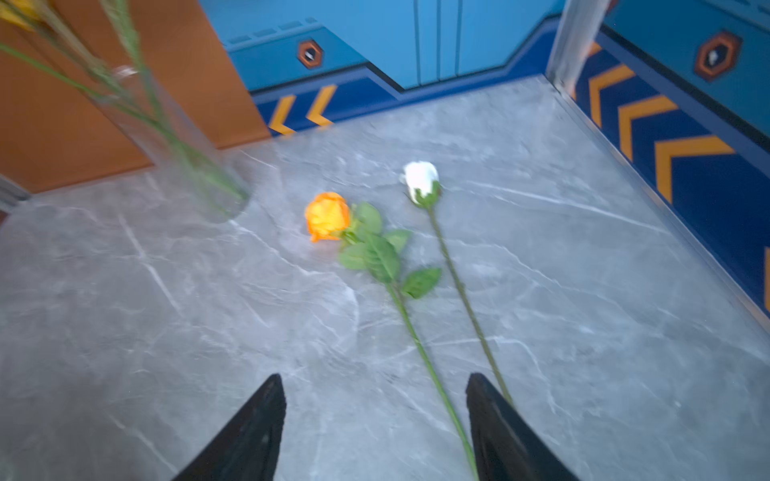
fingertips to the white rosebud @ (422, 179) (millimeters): 294
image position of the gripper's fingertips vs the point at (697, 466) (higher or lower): higher
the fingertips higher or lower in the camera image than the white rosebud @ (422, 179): lower
